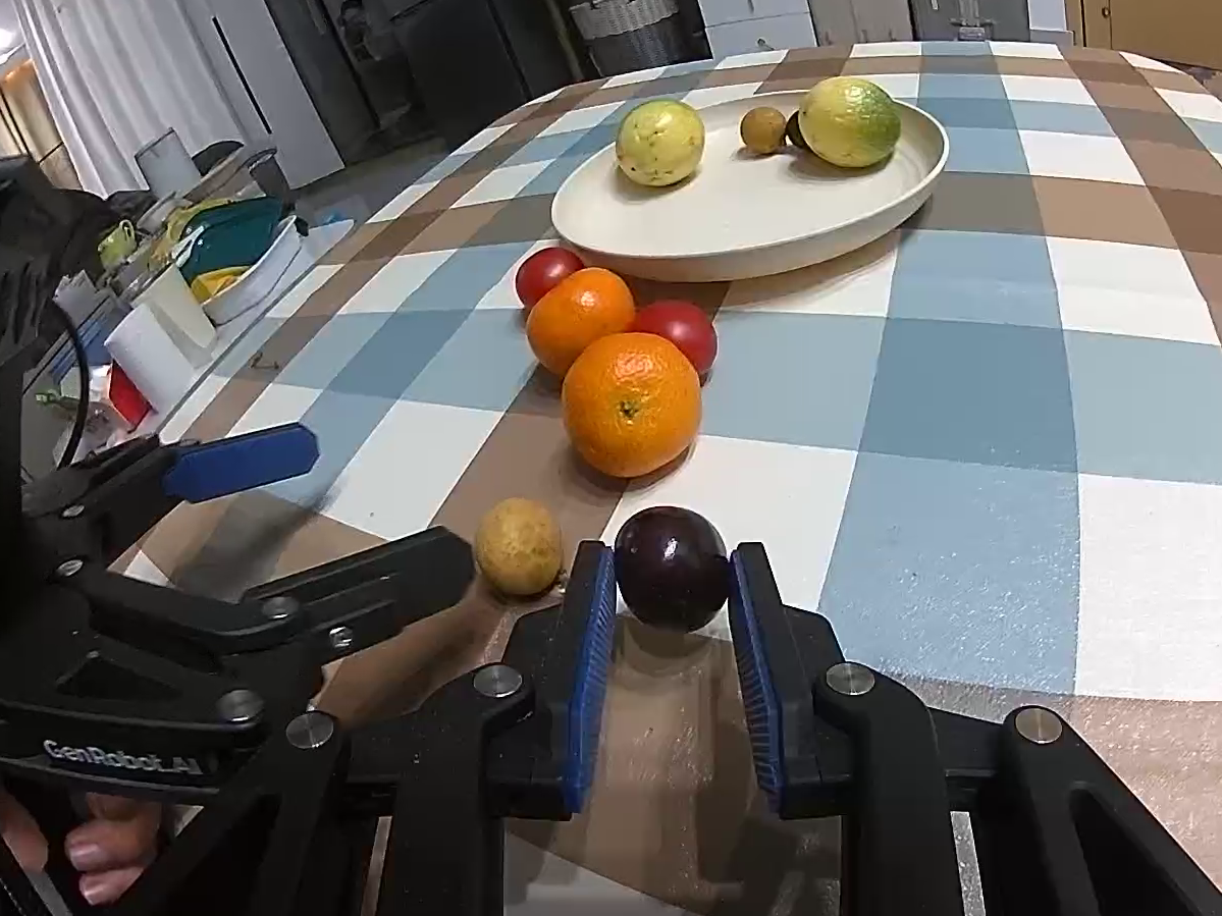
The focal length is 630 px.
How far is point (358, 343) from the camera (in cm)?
31.9
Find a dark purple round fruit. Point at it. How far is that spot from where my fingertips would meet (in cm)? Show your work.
Where the fingertips would meet: at (675, 584), depth ~ 12.9 cm
Dark purple round fruit: at (673, 572), depth ~ 11.5 cm
Forward = object depth - fingertip depth = 11.5 - 12.9 = -1.4 cm
Right of the fingertips ~ 0.0 cm
Down from the fingertips ~ -0.7 cm
Straight-line distance = sqrt(forward**2 + right**2 + down**2) = sqrt((-1.4)**2 + 0.0**2 + (-0.7)**2) = 1.6 cm
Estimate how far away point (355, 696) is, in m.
0.16
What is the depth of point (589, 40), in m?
1.85
